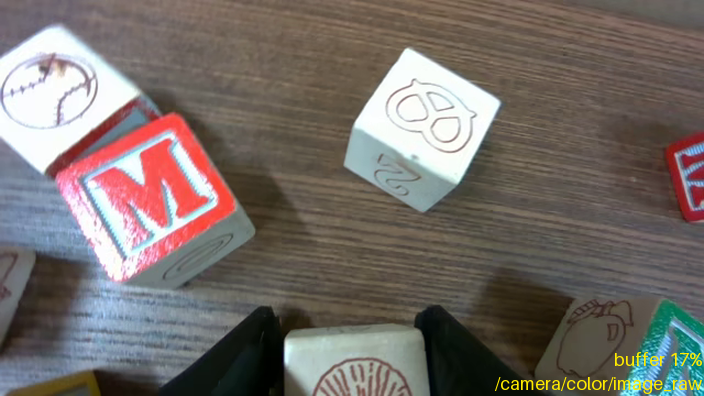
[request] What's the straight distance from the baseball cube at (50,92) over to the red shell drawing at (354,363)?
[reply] 9.6 cm
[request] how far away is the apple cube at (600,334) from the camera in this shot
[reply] 9.4 cm
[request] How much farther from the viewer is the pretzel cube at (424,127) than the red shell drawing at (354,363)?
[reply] 2.0 cm
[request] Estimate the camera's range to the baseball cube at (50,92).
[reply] 8.6 cm
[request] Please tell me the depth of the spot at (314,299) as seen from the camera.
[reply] 10.9 cm
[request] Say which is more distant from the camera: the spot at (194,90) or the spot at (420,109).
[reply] The spot at (194,90)
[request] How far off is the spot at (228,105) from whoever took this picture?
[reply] 12.4 cm
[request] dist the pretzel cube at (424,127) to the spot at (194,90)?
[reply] 8.2 cm
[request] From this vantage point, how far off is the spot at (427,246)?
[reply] 11.7 cm
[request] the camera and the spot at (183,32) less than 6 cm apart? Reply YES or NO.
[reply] NO
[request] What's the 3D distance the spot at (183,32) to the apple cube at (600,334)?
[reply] 16.6 cm
